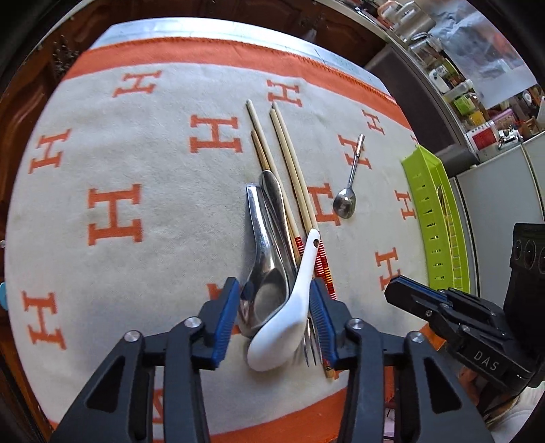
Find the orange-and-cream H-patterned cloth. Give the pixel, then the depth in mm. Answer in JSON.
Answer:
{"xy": [143, 147], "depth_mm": 140}

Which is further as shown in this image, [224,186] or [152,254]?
[224,186]

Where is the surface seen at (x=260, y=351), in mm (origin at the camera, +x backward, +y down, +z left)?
(-126, 82, 8)

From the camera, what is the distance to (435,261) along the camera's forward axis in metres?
0.242

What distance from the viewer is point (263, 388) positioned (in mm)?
133

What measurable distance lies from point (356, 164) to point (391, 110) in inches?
10.82

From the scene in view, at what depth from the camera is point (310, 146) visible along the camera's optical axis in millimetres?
210

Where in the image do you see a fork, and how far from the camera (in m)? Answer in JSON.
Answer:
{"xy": [312, 348], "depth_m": 0.156}

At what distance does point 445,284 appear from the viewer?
22.3 cm

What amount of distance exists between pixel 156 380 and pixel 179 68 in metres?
0.303

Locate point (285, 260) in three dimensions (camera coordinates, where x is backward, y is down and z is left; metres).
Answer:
(-0.161, 0.023, -0.011)

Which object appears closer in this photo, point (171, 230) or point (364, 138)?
point (171, 230)

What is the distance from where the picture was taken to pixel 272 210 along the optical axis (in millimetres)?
170

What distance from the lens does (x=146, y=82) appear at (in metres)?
0.151

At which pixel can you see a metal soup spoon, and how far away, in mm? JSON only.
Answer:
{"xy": [262, 273], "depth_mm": 135}

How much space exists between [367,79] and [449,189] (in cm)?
31.6

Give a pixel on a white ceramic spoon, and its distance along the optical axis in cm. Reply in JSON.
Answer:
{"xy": [290, 317], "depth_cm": 13.2}

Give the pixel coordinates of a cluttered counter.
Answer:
[460,85]

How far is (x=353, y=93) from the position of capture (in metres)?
0.296

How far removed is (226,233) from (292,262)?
5.6 centimetres

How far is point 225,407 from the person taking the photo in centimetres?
11.7
